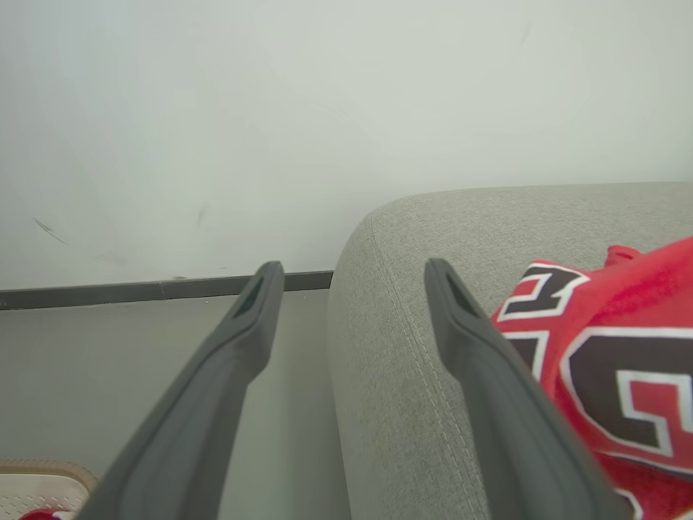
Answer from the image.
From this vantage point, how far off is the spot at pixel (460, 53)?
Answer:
Looks like 0.583 metres.
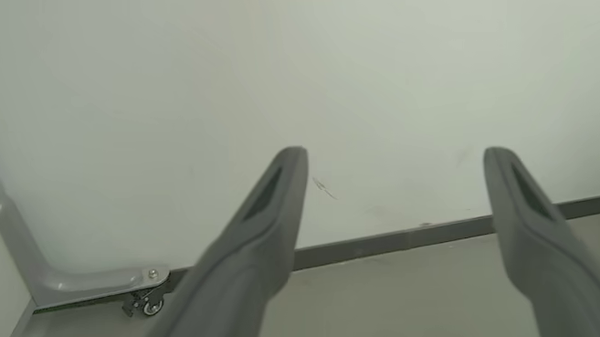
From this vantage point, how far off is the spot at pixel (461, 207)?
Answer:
Looks like 0.901 metres.
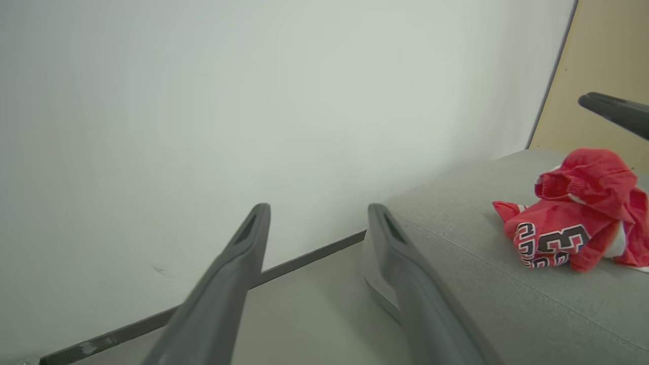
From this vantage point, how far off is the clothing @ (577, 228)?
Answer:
Looks like 0.362 metres.
